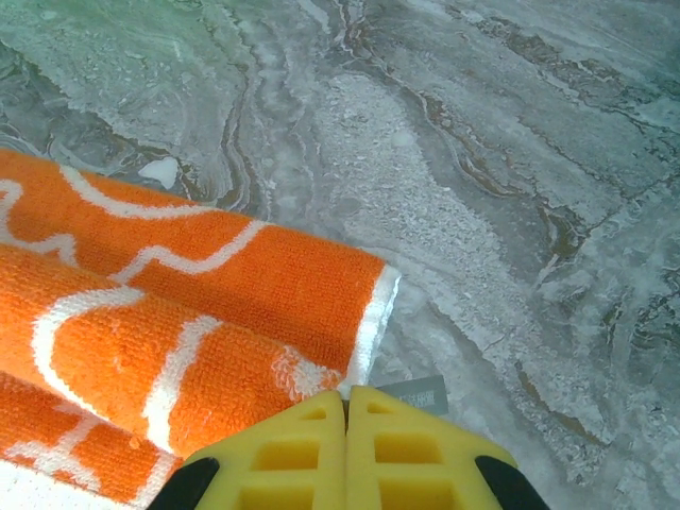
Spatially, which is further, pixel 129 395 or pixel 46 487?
pixel 46 487

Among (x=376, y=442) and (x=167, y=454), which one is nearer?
(x=376, y=442)

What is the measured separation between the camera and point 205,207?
17.0cm

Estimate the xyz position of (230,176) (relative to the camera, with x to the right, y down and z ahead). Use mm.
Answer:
(-56, -40, 209)

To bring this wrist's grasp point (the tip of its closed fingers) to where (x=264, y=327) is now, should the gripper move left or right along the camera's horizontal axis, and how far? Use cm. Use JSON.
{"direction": "left", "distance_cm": 2.7}

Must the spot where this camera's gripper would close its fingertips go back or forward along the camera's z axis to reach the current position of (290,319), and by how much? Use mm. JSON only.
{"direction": "forward", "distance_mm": 49}

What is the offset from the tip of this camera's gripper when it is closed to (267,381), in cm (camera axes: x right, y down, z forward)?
(-1.9, -0.4, 0.8)

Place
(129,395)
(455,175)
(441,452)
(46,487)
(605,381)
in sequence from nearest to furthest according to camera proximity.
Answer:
(441,452), (129,395), (46,487), (605,381), (455,175)

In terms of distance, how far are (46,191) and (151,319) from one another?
0.108 m

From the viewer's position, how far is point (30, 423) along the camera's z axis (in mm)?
134

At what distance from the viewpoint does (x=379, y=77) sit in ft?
0.826

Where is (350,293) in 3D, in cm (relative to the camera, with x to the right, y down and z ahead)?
(0.3, 1.3, 14.5)

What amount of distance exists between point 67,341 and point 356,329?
8.2 centimetres

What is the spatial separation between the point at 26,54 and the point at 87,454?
259 mm

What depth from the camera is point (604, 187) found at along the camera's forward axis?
208mm

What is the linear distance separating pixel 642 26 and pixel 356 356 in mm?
316

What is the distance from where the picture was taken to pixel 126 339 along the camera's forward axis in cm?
10.4

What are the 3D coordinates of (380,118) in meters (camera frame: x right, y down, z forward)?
(0.022, -0.077, 0.233)

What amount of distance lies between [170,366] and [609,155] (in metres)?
0.234

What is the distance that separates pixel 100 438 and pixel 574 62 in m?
0.318

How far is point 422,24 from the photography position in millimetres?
281

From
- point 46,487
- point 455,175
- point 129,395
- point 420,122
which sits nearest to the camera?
point 129,395

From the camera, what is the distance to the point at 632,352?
0.164 metres

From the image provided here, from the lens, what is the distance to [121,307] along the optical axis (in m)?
0.109

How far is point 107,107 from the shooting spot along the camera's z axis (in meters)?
0.236

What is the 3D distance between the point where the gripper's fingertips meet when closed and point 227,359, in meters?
0.033

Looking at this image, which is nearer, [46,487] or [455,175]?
[46,487]
